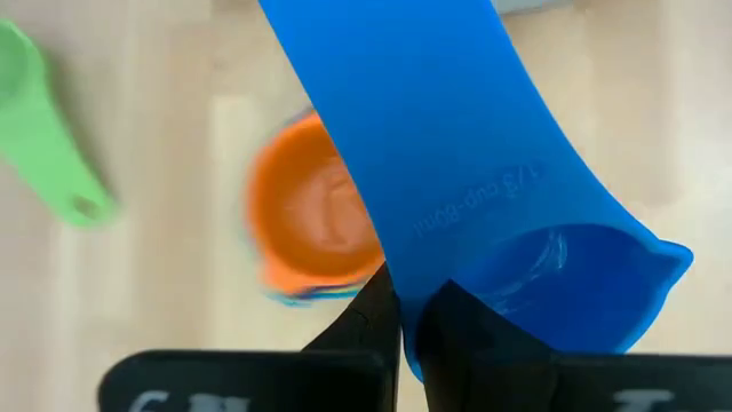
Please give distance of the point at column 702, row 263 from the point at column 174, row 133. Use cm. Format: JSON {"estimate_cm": 32.8}
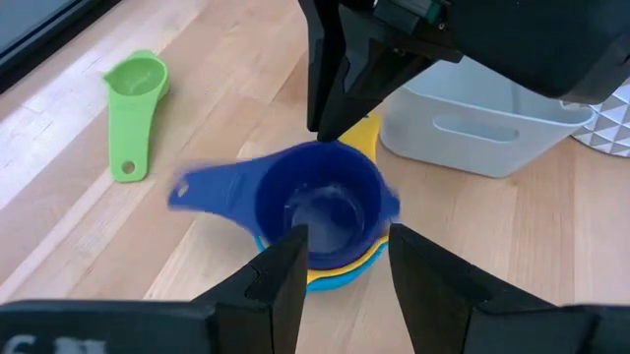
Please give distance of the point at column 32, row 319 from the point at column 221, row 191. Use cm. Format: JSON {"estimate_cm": 15.3}
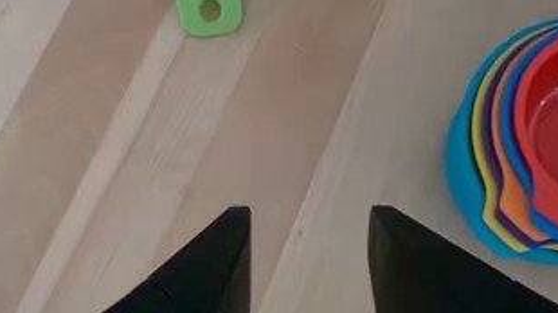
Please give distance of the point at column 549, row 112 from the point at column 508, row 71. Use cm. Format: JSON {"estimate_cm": 2.2}
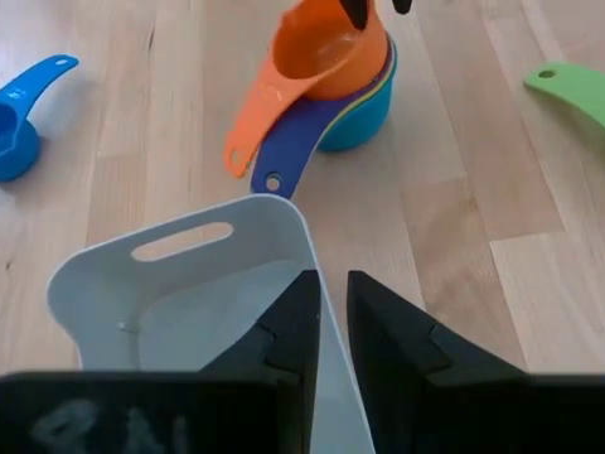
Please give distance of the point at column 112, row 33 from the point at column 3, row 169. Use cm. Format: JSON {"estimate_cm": 17.1}
